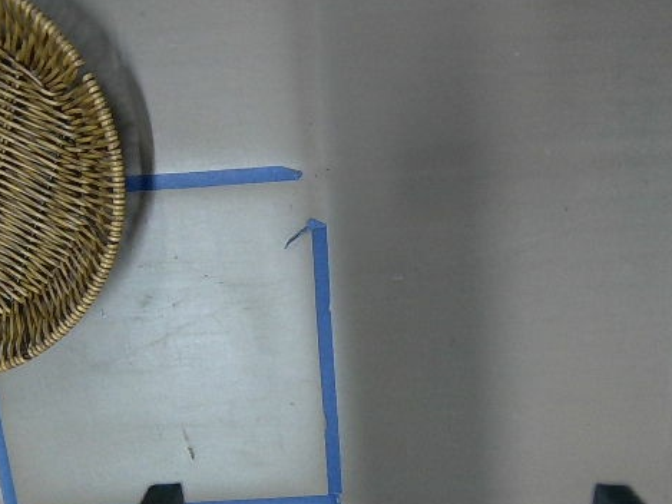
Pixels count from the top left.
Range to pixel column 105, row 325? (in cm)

I'd say 45.1 cm.

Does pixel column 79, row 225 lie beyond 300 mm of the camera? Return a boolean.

True

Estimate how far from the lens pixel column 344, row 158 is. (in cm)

It's 42.9 cm away.

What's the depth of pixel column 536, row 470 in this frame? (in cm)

Maybe 47.6 cm.

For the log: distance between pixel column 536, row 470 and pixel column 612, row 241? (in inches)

I'd say 6.8 in.

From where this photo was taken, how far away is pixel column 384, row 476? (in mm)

Approximately 476 mm.

